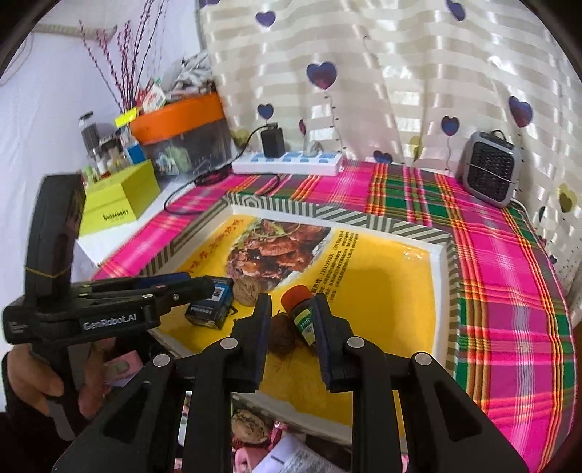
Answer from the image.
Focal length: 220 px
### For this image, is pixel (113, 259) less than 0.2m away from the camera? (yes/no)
No.

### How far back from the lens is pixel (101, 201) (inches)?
14.7in.

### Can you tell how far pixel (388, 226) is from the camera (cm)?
24.7cm.

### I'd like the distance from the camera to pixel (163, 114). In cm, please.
39.1cm.

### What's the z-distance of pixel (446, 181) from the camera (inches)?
15.1in.

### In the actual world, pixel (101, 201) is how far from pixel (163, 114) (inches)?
9.7in.

